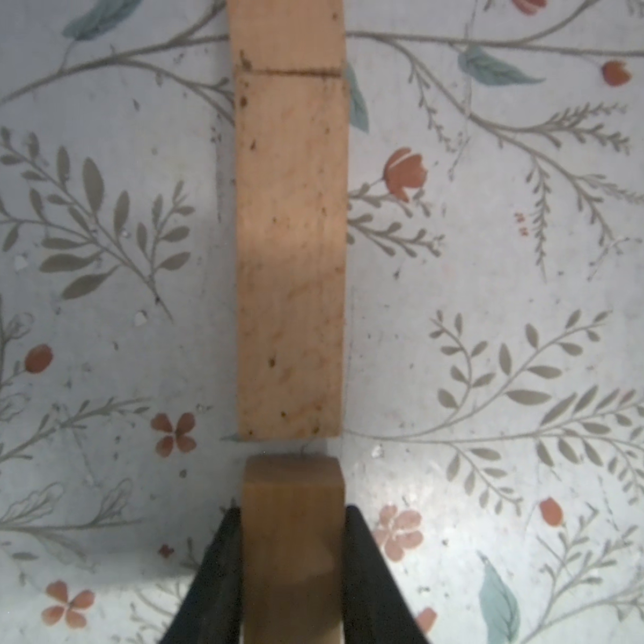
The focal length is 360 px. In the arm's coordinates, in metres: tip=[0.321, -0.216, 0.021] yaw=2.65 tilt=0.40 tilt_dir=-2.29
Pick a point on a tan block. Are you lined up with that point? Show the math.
Tan block: pixel (293, 558)
Going straight down, the gripper lands at: (290, 524)
Offset right in the image ≈ -0.001 m
Offset up in the image ≈ 0.000 m
Image right, in the arm's axes = (cos(yaw), sin(yaw)) = (cos(2.65), sin(2.65)) = (-0.882, 0.472)
Image up, in the arm's axes = (-sin(yaw), cos(yaw)) = (-0.472, -0.882)
Move = offset right × image right + offset up × image up = -0.001 × (-0.882, 0.472) + 0.000 × (-0.472, -0.882) = (0.001, 0.000) m
New position = tip + move = (0.321, -0.216) + (0.001, 0.000) = (0.322, -0.216) m
Length of the move = √(0.001² + 0.000²) = 0.001 m
Lined up (within 0.02 m)? 0.001 < 0.02, so yes
